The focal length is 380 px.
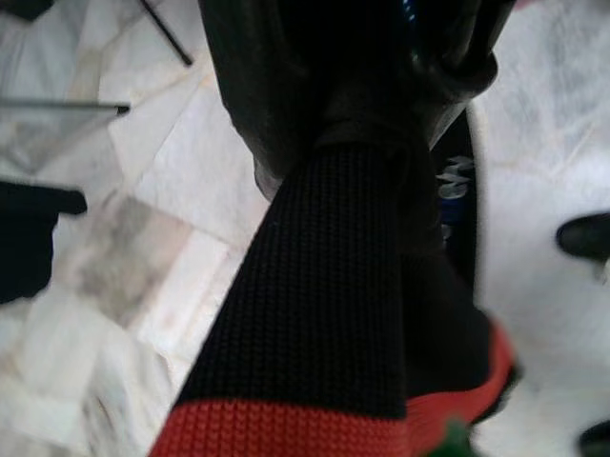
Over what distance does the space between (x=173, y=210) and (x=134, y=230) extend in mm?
127

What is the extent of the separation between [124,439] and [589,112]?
45.05 inches

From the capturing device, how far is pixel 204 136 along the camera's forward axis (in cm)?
89.5

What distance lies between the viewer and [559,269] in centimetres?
58.7

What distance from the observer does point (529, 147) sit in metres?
0.624

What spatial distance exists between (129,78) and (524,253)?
1.017 meters

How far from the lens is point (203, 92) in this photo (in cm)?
91.1

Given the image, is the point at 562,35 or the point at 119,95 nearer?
the point at 562,35

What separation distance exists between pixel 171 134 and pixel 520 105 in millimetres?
753

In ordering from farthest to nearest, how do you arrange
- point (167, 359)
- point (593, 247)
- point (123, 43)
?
point (123, 43) > point (167, 359) > point (593, 247)

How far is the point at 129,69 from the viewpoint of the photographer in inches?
39.78

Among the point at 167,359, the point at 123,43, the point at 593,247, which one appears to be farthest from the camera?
the point at 123,43

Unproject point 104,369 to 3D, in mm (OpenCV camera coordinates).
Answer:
(-493, 329, 939)

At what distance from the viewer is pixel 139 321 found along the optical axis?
91.0 centimetres

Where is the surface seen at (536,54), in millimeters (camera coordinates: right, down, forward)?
(394, -310, 638)

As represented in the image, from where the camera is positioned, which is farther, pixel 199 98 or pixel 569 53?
pixel 199 98

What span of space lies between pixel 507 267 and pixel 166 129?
0.810m

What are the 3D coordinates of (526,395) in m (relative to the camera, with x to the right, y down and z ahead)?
(0.349, 0.248, 0.591)

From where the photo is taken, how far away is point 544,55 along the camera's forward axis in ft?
2.075

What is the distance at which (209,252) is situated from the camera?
854mm

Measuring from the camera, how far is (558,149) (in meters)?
0.607

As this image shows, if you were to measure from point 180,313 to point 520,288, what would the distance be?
685 mm

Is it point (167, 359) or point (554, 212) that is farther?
point (167, 359)
